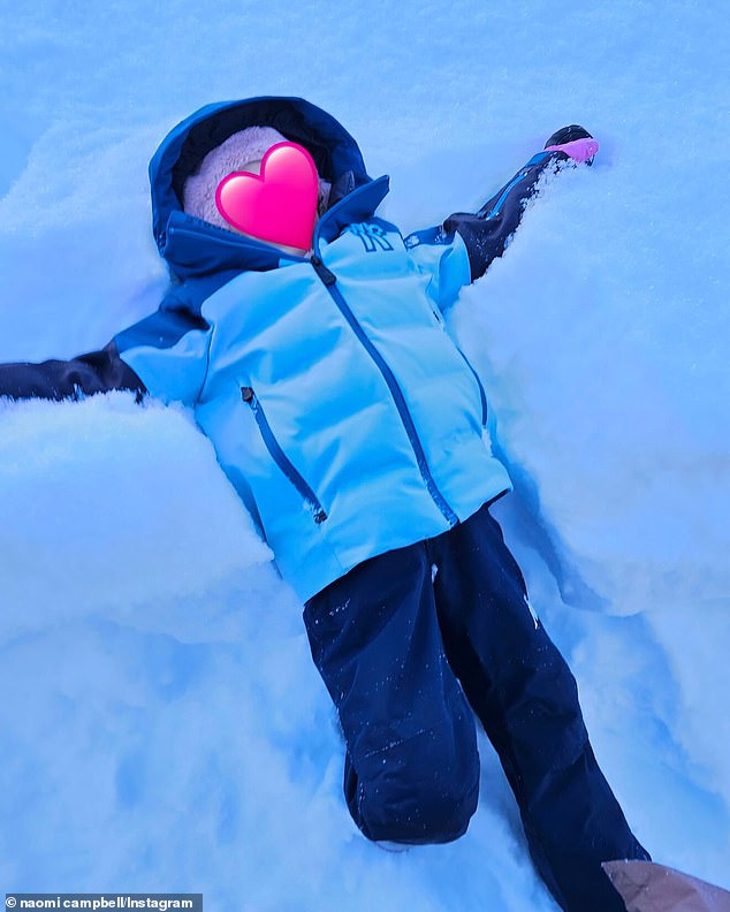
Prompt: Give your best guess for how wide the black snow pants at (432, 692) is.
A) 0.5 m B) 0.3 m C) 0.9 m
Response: B) 0.3 m

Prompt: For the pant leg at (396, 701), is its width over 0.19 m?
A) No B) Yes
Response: A) No

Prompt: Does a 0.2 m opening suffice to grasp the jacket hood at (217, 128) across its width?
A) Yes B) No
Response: B) No

